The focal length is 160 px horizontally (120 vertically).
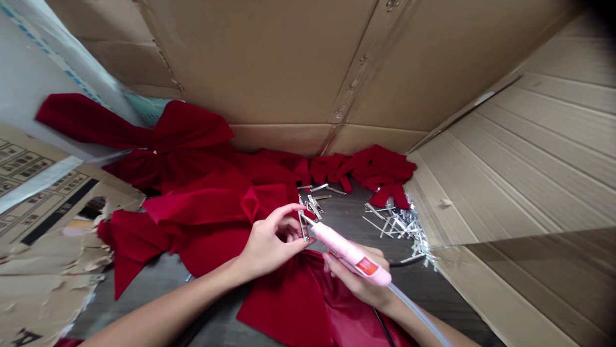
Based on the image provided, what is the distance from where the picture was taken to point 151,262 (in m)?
0.237

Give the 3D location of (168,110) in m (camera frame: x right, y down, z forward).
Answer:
(-0.257, -0.155, 0.261)

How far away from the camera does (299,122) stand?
40.6 cm

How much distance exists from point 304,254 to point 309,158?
0.380 metres

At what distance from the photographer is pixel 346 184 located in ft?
1.578

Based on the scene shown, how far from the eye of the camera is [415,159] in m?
0.530

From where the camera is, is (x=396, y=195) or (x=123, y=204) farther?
(x=396, y=195)

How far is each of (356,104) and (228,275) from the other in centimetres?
48.8

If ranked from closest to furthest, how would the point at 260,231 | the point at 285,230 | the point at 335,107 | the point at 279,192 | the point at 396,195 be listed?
the point at 260,231
the point at 285,230
the point at 279,192
the point at 335,107
the point at 396,195

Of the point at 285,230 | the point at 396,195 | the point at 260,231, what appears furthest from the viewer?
the point at 396,195

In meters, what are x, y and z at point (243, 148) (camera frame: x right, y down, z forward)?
(-0.184, -0.094, 0.429)

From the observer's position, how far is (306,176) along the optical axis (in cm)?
47.2

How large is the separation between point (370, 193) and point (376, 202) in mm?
45

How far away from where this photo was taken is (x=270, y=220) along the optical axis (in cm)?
20.5

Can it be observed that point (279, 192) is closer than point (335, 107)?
Yes

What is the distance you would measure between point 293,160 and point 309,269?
36.5cm

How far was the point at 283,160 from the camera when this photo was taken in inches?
19.30

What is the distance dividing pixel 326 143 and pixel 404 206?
307 mm

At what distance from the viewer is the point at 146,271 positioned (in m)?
0.225

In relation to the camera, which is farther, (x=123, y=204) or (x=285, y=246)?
(x=123, y=204)

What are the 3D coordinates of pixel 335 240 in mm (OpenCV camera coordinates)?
(32, 108, 199)

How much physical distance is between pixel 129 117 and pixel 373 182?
2.181ft

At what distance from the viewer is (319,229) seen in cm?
21.0
